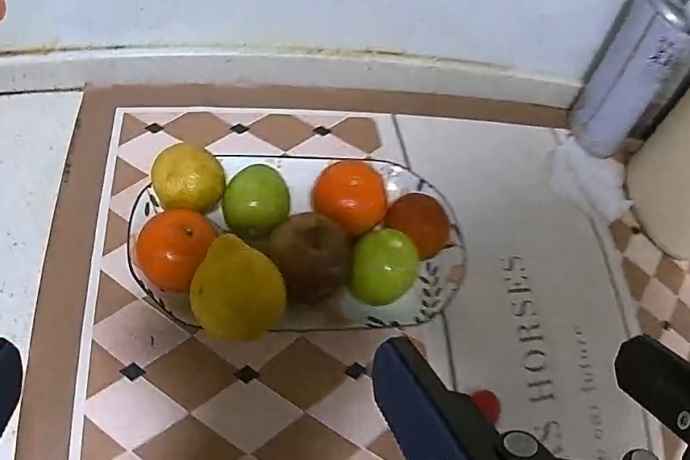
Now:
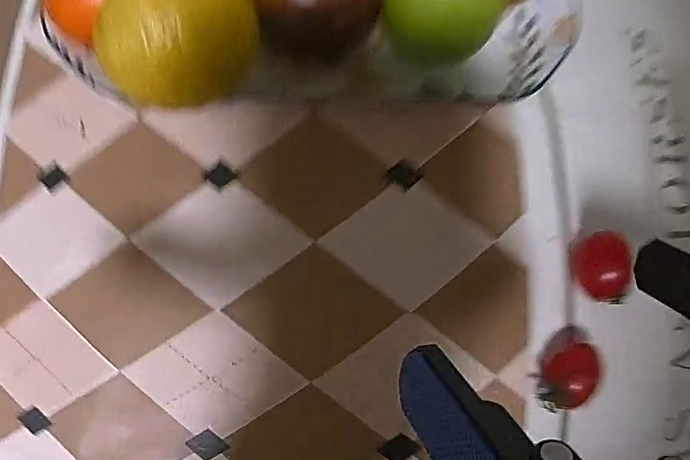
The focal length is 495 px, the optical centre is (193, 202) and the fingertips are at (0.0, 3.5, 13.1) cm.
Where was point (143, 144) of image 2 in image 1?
[195, 352]
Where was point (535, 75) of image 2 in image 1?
[436, 306]
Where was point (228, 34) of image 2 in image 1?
[270, 300]
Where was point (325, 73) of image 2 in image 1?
[312, 314]
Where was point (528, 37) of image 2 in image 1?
[432, 281]
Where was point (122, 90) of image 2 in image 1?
[193, 324]
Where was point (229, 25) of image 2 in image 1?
[271, 295]
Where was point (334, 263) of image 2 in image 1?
[317, 423]
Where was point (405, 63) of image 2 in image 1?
[359, 307]
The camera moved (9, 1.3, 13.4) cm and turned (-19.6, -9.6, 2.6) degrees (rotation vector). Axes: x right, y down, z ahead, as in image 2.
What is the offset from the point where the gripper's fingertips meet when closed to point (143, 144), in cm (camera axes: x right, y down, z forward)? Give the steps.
In image 1: (195, 352)
Lens distortion: small
Without the rotation = (195, 352) rotated by (19.6, 9.6, -2.6) degrees = (281, 177)
Parallax in x = 281 − 143 = 138 px
Pixels from centre = 281 − 193 = 88 px
Depth = (focal length × move right − pixels from centre × move ahead) ÷ parallax = (495 × 9 − 88 × 13.4) ÷ 138 = (4455 − 1179.2) ÷ 138 = 3275.8 ÷ 138 = 23.7 cm
Right of the camera = (x − centre x) × depth ÷ focal length = (143 − 193) × 23.7 ÷ 495 = -2.4 cm
Down from the camera = (y − centre y) × depth ÷ focal length = (144 − 202) × 23.7 ÷ 495 = -2.8 cm
From the fingertips = (right, down, depth) − fingertips = (-2.4, -2.8, 23.7) − (0.0, 3.5, 13.1) = (-2.4, -6.3, 10.6) cm
Between the fingers? no
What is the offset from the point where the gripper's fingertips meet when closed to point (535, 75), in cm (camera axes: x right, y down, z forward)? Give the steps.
In image 1: (436, 306)
Lens distortion: too large to triangulate
Depth ≈ 17.9 cm
Right of the camera ≈ 15.5 cm
Down from the camera ≈ -5.7 cm
From the fingertips = (right, down, depth) − fingertips = (15.5, -5.7, 17.9) − (0.0, 3.5, 13.1) = (15.5, -9.2, 4.8) cm
Between the fingers? no
